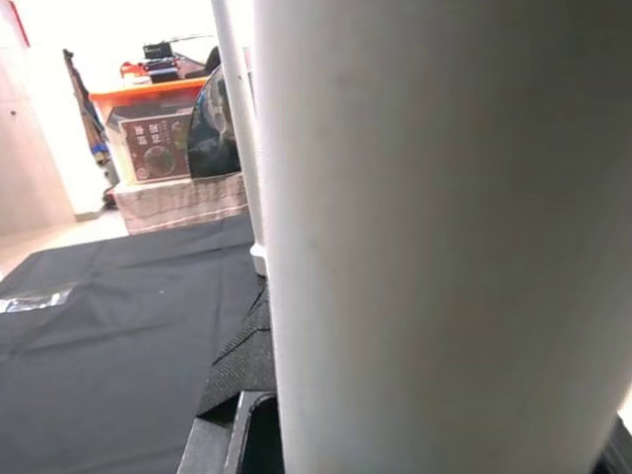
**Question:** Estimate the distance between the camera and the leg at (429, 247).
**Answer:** approximately 4.2 centimetres

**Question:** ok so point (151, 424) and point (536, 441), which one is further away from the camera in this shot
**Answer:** point (151, 424)

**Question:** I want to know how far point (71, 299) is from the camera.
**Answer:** approximately 61.4 centimetres

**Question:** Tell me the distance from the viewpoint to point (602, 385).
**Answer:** approximately 5.1 centimetres

